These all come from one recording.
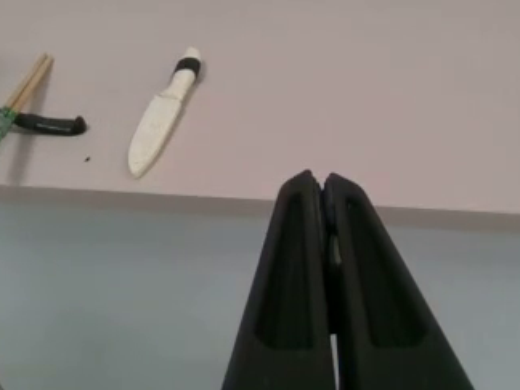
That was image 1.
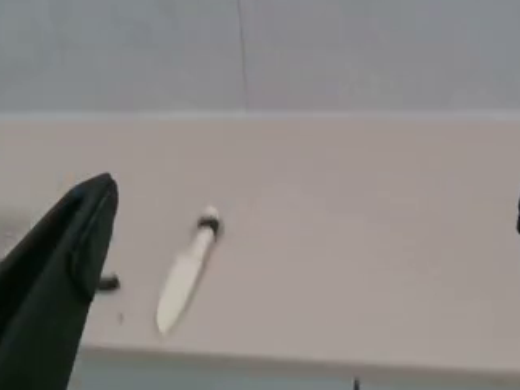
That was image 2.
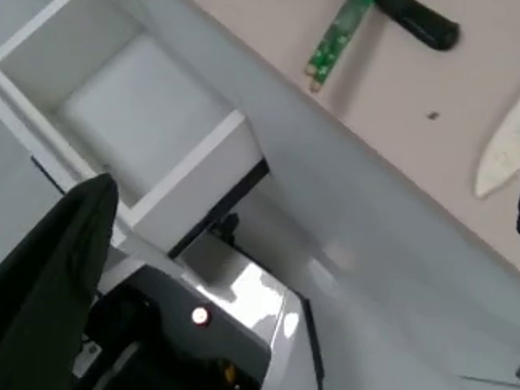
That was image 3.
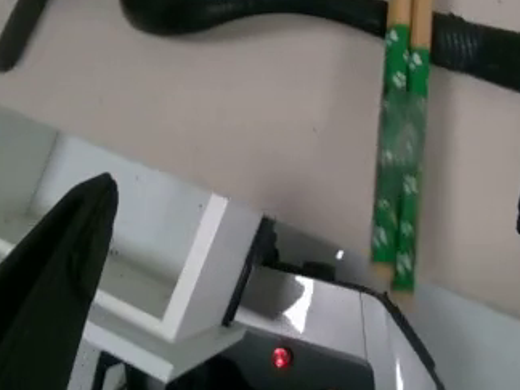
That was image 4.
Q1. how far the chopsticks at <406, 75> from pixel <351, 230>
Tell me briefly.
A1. Straight line: 49 mm.

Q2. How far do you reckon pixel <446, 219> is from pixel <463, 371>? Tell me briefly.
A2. It comes to 791 mm.

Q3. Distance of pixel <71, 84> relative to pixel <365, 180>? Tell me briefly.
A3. About 111 mm.

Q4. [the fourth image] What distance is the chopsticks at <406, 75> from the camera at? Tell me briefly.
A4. 150 mm.

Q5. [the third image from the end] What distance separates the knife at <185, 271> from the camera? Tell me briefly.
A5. Maybe 473 mm.

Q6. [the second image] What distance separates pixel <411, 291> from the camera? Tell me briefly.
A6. Depth: 438 mm.

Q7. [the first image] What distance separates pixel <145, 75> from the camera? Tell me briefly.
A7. It's roughly 484 mm from the lens.

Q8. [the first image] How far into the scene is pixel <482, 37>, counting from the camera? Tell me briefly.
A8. It's about 530 mm away.

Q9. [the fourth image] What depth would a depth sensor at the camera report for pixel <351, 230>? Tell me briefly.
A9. Close to 161 mm.

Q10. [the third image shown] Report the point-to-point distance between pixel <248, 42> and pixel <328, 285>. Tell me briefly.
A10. Looks like 719 mm.

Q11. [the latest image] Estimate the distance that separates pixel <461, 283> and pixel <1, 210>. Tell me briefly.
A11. About 626 mm, straight-line.

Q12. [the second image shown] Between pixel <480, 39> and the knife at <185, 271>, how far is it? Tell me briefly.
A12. Estimated: 656 mm.

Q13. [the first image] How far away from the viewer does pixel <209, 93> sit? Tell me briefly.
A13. It's about 454 mm away.

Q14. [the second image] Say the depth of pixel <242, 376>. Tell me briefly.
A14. It's about 437 mm away.

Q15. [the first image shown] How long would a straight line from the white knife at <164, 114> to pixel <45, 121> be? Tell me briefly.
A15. Best guess: 92 mm.

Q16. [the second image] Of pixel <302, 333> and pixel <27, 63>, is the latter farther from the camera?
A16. Yes

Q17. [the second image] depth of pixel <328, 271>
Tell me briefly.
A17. Around 467 mm.

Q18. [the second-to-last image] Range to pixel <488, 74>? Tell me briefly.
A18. Its depth is about 269 mm.

